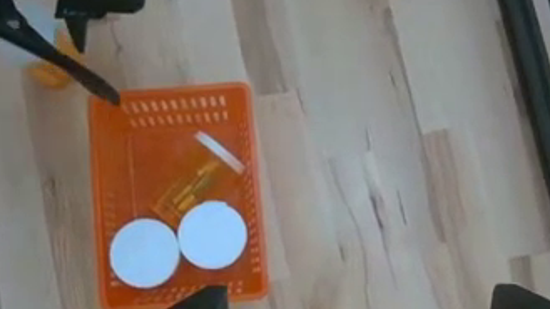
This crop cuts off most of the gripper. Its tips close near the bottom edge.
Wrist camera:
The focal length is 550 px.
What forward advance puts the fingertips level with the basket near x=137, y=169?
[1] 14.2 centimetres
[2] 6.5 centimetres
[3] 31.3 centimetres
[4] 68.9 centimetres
3
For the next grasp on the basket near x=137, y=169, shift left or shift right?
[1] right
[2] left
2
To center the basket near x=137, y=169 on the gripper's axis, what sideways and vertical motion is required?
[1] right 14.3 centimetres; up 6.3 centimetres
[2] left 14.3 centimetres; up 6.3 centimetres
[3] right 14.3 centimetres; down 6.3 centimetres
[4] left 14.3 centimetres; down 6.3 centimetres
4
